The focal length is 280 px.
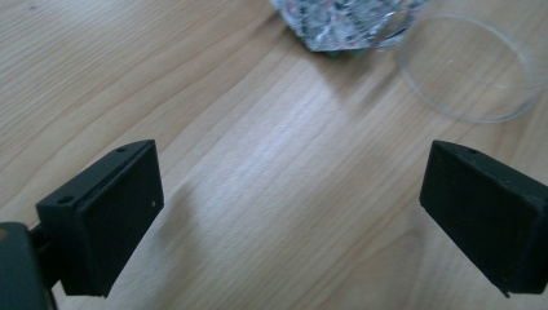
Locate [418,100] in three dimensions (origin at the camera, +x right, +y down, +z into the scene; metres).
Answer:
(0.068, -0.026, 0.133)

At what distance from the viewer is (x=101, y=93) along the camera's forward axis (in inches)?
5.04

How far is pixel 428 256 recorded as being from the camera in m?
0.106

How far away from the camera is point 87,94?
12.7 centimetres

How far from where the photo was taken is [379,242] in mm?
108

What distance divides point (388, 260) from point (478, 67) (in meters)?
0.110

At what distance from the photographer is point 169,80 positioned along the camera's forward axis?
13.2 centimetres

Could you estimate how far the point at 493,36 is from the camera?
150mm

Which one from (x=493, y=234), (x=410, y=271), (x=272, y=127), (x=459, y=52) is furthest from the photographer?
(x=459, y=52)

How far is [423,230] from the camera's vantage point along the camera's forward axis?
0.110 meters

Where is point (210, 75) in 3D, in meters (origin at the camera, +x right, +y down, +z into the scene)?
(-0.031, -0.038, 0.134)

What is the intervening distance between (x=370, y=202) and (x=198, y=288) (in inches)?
2.88

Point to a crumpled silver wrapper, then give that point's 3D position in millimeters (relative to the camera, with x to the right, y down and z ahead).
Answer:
(343,25), at (34, -64, 137)

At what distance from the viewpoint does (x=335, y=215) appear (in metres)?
0.111

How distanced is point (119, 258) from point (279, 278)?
5.5cm

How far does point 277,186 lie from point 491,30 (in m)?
0.148

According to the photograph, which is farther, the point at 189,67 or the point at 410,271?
the point at 189,67

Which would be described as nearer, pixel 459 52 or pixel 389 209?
pixel 389 209
